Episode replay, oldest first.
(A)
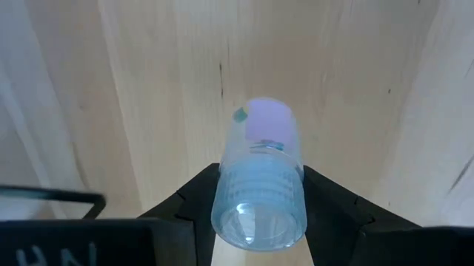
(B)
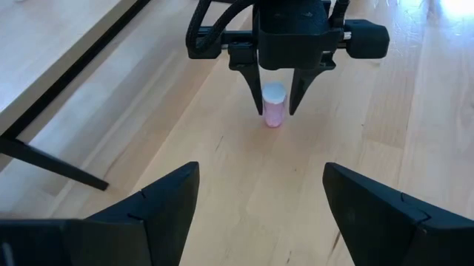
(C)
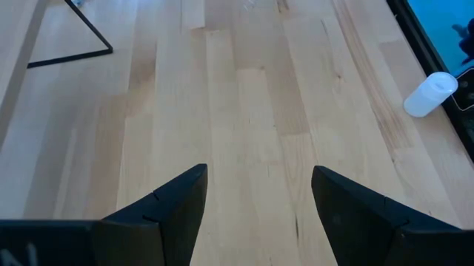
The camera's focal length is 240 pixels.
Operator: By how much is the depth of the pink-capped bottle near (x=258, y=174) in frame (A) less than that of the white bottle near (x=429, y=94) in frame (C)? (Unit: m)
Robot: 0.211
